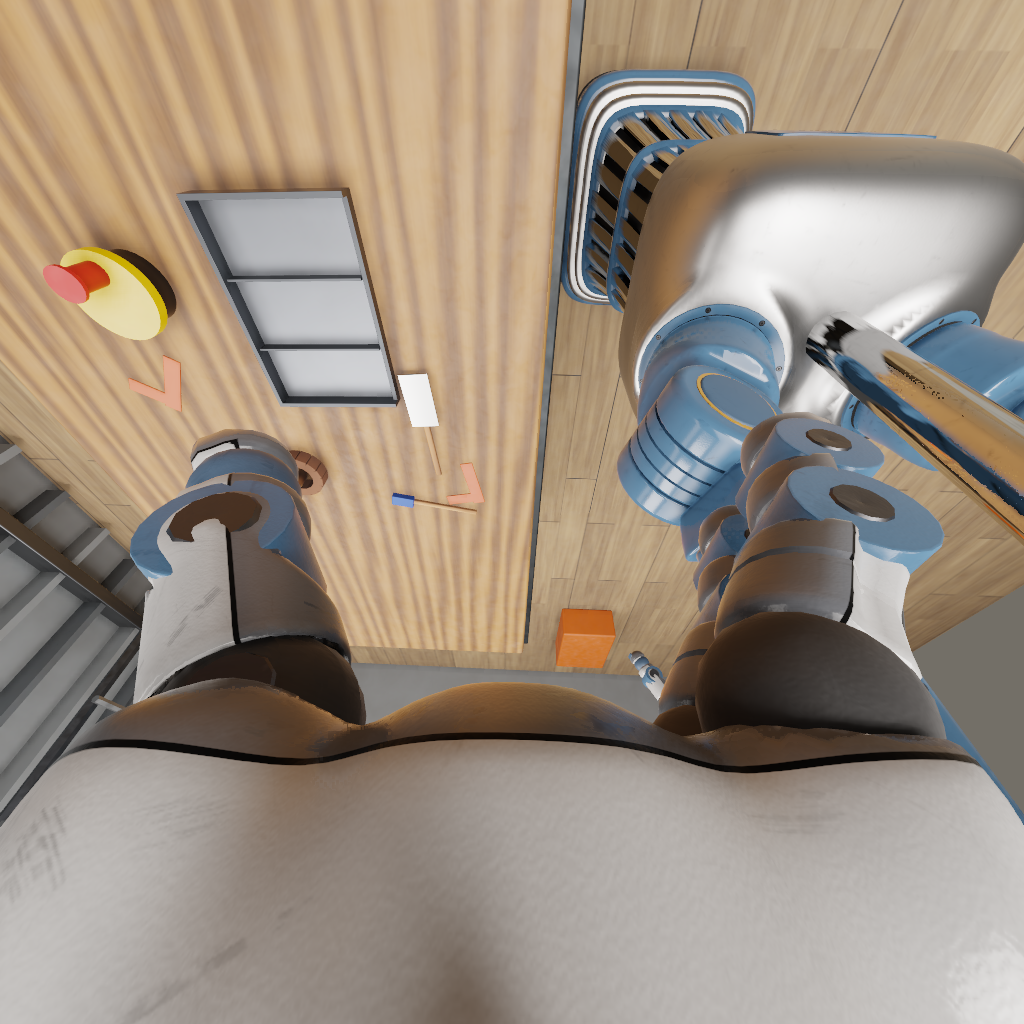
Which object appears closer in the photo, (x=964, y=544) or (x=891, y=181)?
(x=891, y=181)

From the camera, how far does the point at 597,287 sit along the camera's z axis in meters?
1.100

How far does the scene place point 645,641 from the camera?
3293mm

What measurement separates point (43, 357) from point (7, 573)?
2.216 meters

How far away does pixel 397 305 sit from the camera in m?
0.686

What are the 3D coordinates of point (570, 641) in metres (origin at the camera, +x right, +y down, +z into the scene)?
(0.430, 0.951, 2.880)

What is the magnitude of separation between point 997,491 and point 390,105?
2.453 ft

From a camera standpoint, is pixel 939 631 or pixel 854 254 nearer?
pixel 854 254

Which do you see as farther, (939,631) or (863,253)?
(939,631)

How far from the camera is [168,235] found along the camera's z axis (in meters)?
0.625

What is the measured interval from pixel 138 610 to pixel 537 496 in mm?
3229

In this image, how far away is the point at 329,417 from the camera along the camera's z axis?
0.854 meters

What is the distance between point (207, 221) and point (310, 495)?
58.8cm

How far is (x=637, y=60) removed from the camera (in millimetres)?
1030

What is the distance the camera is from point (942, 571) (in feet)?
8.135

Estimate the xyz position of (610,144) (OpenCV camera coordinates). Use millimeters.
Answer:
(232, -867, 926)

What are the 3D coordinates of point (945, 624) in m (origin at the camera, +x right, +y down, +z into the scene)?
(3.227, 0.837, 2.919)

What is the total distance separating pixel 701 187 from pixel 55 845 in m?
0.569

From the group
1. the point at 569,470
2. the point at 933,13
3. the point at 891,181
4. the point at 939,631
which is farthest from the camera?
the point at 939,631

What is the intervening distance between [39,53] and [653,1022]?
97.1cm

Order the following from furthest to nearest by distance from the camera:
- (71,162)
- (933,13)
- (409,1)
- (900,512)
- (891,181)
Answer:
(933,13), (71,162), (409,1), (891,181), (900,512)

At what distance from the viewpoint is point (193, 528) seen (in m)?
0.070

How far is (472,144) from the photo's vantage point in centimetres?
53.5
